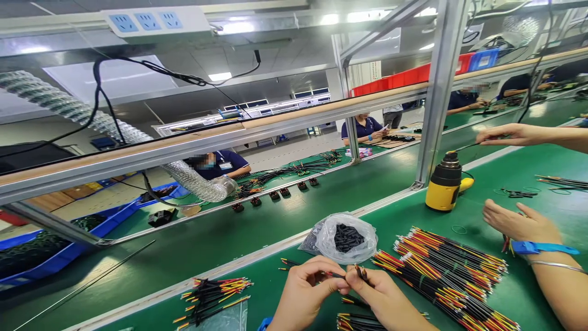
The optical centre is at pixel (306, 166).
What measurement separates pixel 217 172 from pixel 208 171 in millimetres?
67

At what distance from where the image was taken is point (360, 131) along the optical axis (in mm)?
1425

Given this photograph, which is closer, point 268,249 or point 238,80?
point 268,249

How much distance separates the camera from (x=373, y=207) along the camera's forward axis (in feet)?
1.901

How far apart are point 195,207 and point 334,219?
861 millimetres

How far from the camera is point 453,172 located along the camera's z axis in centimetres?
40.8

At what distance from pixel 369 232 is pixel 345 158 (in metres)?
0.802

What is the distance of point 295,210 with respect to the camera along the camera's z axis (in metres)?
0.758

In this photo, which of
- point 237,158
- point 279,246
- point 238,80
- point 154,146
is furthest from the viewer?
point 237,158

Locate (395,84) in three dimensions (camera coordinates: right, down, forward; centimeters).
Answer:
(33.7, -40.9, 55.1)

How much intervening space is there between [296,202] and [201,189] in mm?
444

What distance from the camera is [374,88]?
0.633 meters

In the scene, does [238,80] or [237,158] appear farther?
[237,158]

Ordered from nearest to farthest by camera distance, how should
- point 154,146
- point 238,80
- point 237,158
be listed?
point 154,146 < point 238,80 < point 237,158

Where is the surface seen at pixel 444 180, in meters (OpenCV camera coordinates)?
(0.410, 0.057, 0.433)

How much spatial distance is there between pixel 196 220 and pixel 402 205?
1.024 metres

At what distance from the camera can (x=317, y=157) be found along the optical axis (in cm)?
126.6

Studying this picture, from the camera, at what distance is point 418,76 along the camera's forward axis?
47.5 cm

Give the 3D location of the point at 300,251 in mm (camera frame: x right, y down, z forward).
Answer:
(-16, 358, 461)

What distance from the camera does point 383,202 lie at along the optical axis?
0.589 metres

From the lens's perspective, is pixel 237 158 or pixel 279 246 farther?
pixel 237 158

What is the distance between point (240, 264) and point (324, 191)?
1.726ft

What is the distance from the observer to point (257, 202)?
0.783 meters
